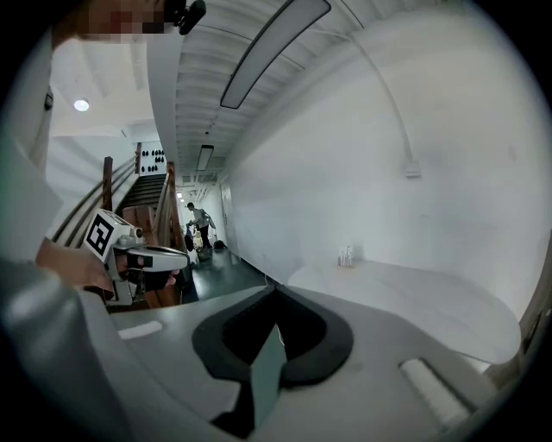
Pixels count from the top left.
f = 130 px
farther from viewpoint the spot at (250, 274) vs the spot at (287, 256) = spot at (250, 274)
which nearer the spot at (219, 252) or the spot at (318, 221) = spot at (318, 221)
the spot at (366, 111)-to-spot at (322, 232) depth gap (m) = 0.5
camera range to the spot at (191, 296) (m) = 1.6
